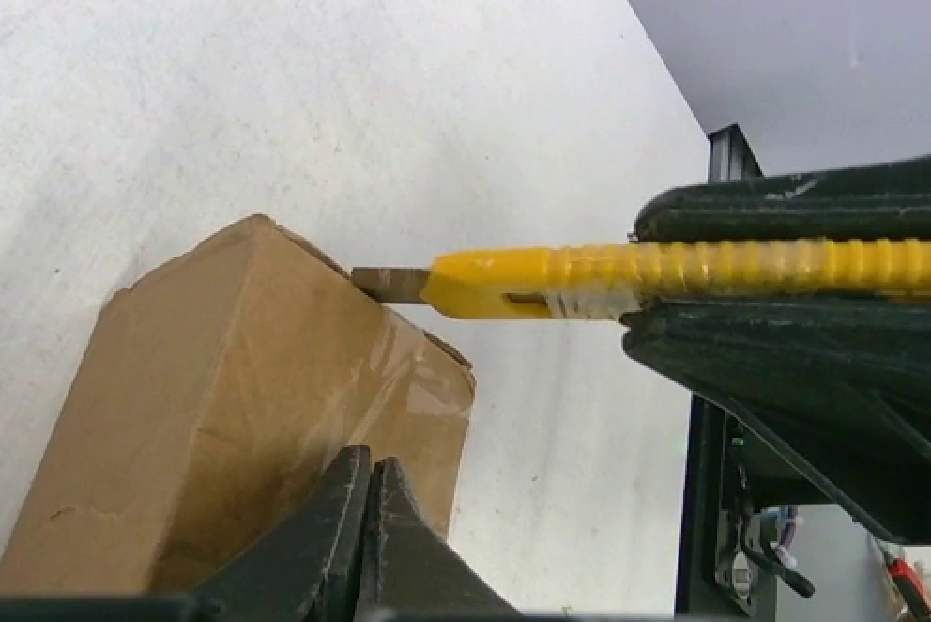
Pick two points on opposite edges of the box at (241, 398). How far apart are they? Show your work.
Real size ≈ 9.7 cm
Endpoints: (52, 437), (456, 355)
Apparent size = √((456 − 52)² + (437 − 355)²) = 412 px
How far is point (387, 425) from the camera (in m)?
0.159
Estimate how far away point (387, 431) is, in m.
0.159
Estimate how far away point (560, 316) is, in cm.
14.1
